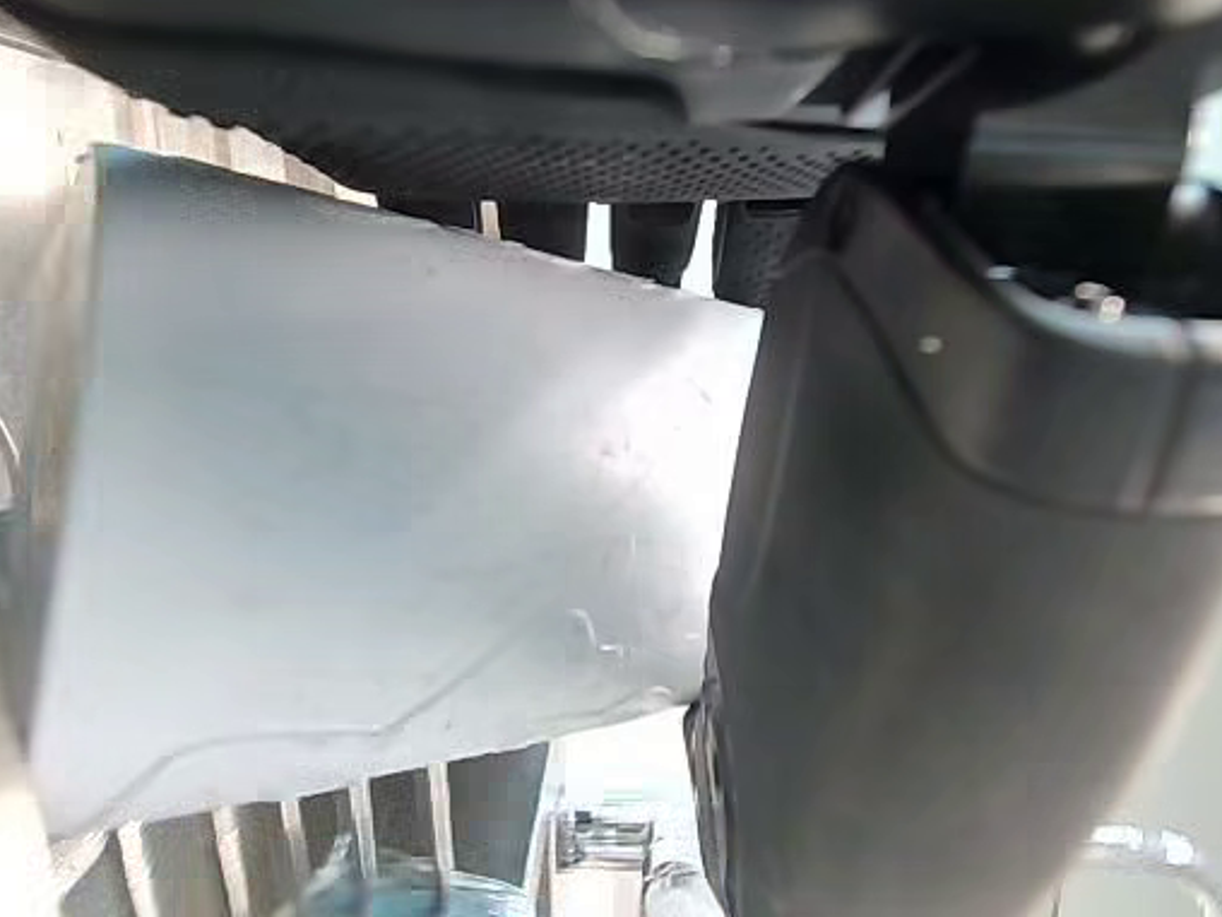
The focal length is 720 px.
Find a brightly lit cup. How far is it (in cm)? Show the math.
Location: (347, 484)
Opposite edges: (330, 787), (426, 229)
Span in the image = sqrt((426 - 330)**2 + (787 - 229)**2) = 566 px
Physical span ~ 5.7 cm
Depth = focal length * physical span / span in the image = 720 * 5.7 / 566 = 7.3 cm
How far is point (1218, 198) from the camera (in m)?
0.05
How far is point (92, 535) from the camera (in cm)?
6.0
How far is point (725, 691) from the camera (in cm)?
7.7
